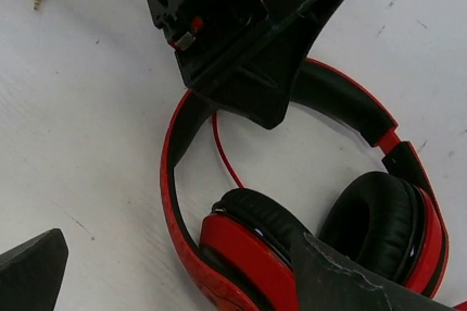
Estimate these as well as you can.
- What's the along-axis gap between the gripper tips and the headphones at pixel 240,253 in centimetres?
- Around 3.5 centimeters.
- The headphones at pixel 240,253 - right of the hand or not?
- Yes.
